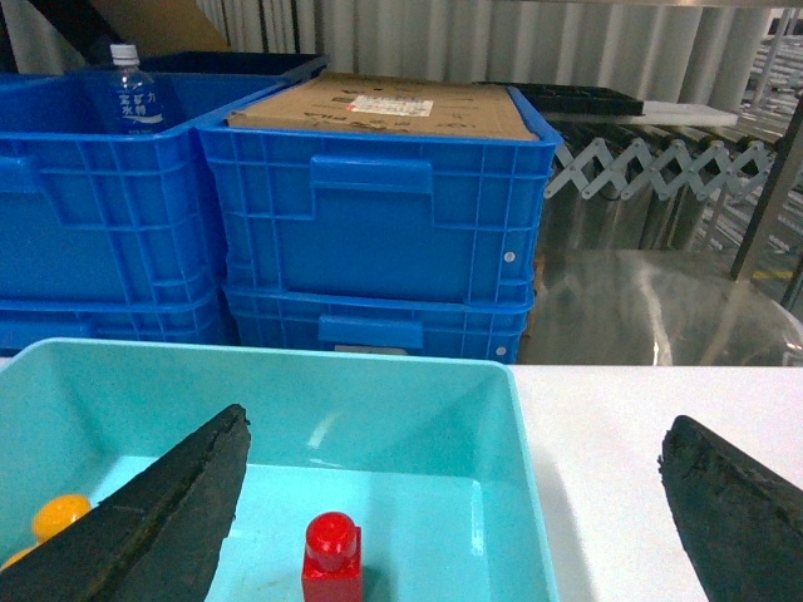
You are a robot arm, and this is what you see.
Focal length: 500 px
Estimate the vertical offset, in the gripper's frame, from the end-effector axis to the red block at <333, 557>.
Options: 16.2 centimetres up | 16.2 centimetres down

16.2 centimetres down

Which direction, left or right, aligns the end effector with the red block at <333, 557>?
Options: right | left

left

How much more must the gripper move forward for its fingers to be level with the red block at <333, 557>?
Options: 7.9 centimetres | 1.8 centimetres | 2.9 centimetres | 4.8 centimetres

7.9 centimetres

